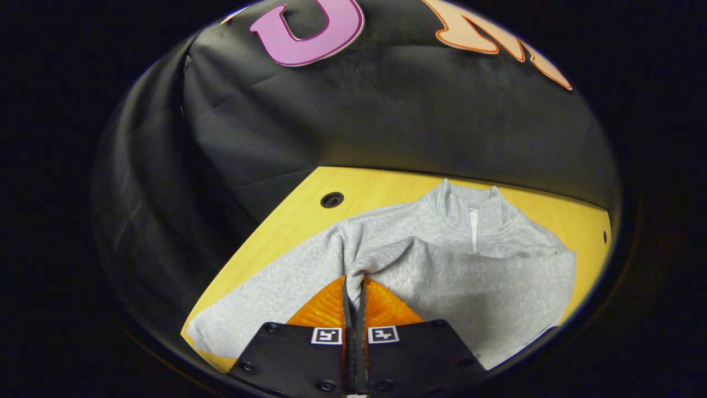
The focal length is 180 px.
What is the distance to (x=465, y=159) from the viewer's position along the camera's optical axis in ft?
1.00

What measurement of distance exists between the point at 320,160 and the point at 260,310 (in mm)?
407

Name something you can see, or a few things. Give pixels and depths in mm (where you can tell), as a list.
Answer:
- sweater (441, 276)
- table (298, 221): 371 mm
- sleeve (287, 284): 244 mm

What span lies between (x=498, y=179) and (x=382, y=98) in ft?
1.02

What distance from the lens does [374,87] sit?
0.847 ft

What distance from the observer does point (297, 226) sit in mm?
360

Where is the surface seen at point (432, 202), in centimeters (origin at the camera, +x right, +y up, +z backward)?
(14.4, 0.2, -30.7)

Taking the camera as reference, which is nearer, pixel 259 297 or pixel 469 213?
pixel 259 297

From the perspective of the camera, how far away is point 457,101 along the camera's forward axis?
22.6 centimetres

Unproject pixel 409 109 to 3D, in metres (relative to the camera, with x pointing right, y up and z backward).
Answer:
(0.100, 0.196, -0.274)

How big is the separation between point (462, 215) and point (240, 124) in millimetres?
556

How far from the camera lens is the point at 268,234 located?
37.8cm

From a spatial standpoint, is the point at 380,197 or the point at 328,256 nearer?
the point at 328,256

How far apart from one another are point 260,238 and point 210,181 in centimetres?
37.5

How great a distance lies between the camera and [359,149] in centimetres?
38.2

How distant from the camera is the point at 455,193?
12.48 inches

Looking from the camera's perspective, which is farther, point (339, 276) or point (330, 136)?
point (330, 136)

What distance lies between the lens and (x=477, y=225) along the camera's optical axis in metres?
0.24
